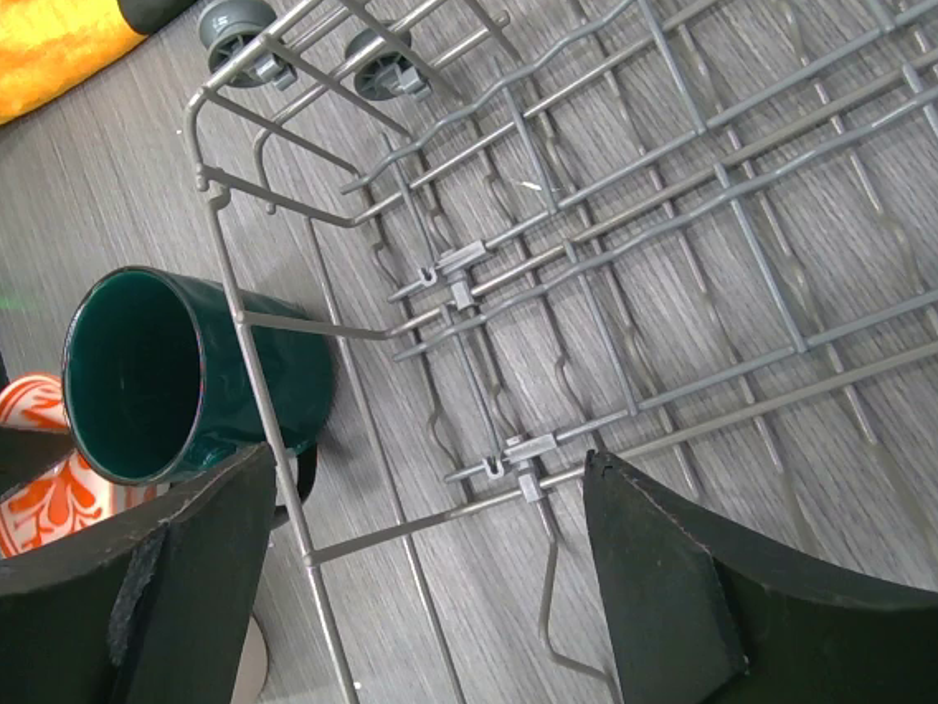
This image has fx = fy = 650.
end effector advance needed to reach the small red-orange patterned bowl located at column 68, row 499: 7.7 cm.
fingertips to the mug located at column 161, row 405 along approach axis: 11.3 cm.
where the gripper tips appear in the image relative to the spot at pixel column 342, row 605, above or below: Above.
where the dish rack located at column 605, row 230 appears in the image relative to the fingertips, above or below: Above.
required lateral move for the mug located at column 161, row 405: Left.
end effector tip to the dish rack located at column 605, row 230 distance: 14.4 cm.
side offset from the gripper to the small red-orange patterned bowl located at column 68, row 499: Left 17.8 cm.
